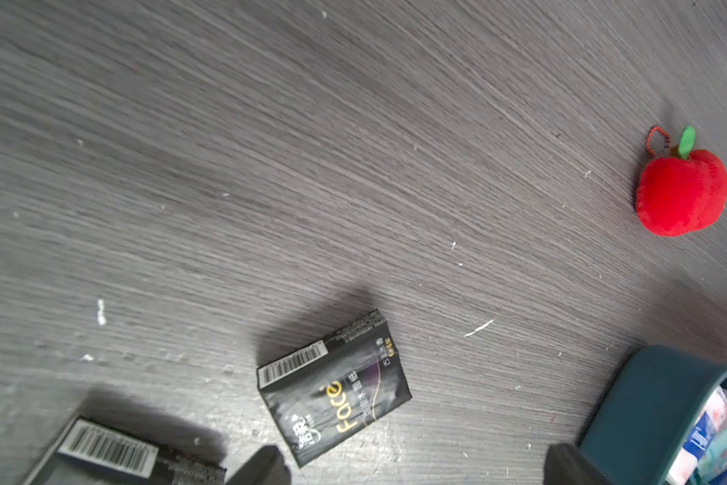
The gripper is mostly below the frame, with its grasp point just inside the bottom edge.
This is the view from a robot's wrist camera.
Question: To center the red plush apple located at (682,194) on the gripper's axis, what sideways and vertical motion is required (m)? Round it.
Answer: right: 0.19; up: 0.02

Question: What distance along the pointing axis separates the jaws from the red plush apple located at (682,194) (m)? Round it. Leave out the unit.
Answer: 0.17

